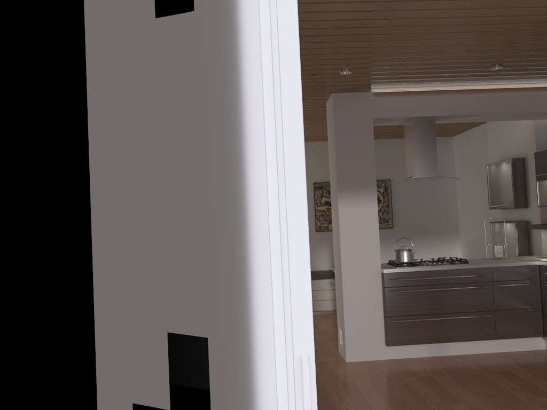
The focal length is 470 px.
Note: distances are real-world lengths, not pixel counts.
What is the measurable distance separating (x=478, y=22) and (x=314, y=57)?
1.18m

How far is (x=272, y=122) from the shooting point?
1.28m

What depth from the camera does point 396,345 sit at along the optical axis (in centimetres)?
465

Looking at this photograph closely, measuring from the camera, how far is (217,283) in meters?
1.25

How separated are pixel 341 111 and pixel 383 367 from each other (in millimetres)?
2526

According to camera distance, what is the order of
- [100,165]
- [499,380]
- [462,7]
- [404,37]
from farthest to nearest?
[499,380] → [404,37] → [462,7] → [100,165]

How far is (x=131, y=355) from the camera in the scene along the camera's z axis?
1.23 metres

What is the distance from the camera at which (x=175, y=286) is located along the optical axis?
4.08ft

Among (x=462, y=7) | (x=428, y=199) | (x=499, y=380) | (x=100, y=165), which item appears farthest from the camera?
(x=428, y=199)

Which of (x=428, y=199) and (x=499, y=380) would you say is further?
(x=428, y=199)

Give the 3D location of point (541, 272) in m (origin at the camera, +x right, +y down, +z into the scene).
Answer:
(2.68, 0.68, 4.73)

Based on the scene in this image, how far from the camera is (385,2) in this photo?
282 cm

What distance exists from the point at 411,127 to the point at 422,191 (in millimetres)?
3114

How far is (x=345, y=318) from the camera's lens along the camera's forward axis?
4715 mm

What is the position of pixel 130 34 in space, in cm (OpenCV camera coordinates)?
(-38, -45, 126)

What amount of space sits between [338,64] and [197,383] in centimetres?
323

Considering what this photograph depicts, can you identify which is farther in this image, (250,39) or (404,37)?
(404,37)

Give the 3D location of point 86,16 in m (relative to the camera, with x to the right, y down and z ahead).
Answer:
(-0.50, -0.50, 1.26)

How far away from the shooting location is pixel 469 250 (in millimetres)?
7480

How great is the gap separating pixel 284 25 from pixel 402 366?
13.0ft

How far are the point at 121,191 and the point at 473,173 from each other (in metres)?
6.94

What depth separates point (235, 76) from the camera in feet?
4.18
